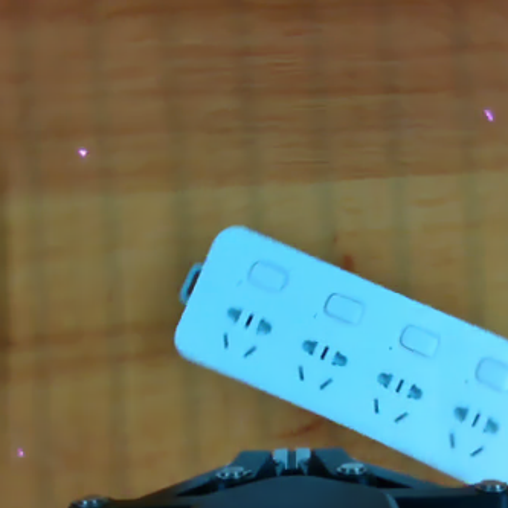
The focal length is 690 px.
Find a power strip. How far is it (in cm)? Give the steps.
Position in the image: (385, 365)
Endpoints: (351, 428), (406, 298)
Size in the image = √((406 − 351)² + (428 − 298)²) = 141 px
True size ≈ 7.3 cm
Distance from the camera = focal length × true size ÷ size in the image = 690 × 7.3 ÷ 141 = 35.7 cm
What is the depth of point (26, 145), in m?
0.383
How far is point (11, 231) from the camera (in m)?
0.383
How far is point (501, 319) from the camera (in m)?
0.383
